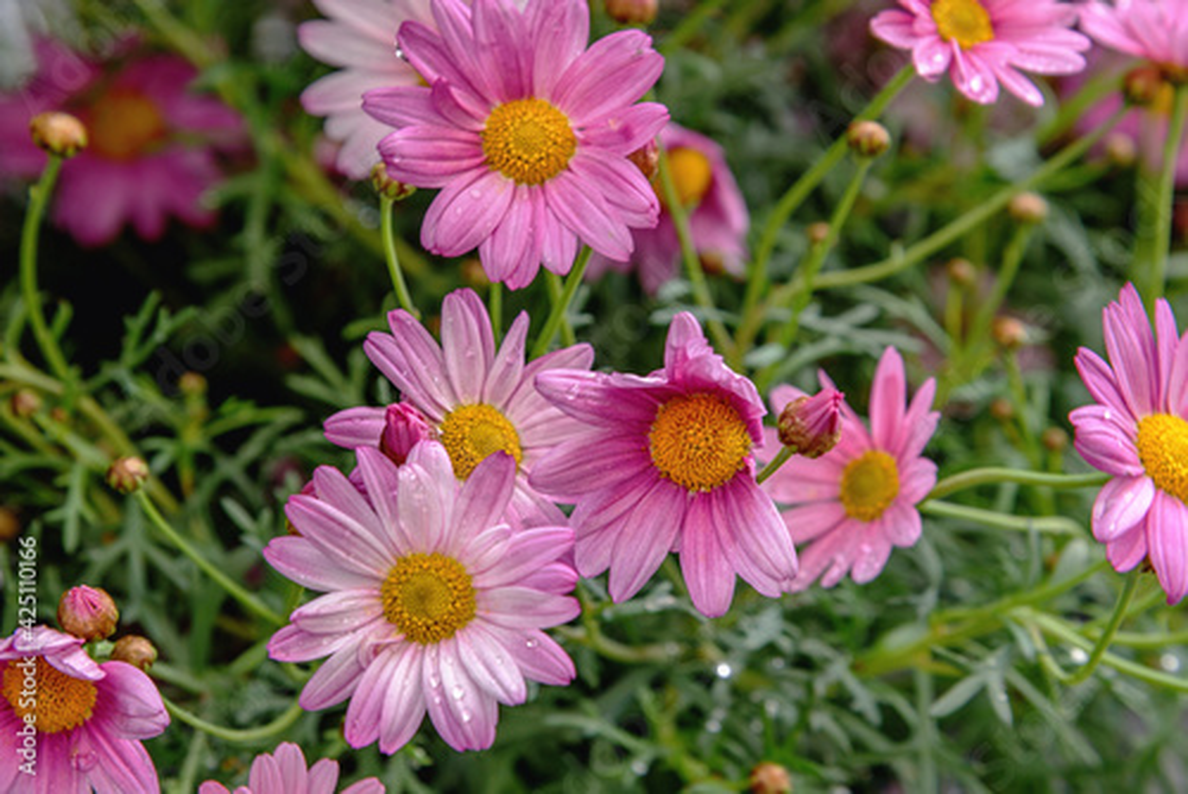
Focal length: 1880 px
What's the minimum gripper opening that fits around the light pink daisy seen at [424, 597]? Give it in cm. 4.7 centimetres
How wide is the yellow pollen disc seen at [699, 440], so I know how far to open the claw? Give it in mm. 16 millimetres
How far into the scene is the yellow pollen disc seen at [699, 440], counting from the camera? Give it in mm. 297 millimetres
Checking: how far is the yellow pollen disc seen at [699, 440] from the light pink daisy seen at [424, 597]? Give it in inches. 2.0 inches
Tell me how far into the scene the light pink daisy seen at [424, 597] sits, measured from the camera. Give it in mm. 298 millimetres
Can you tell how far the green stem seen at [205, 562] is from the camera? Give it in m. 0.328 metres
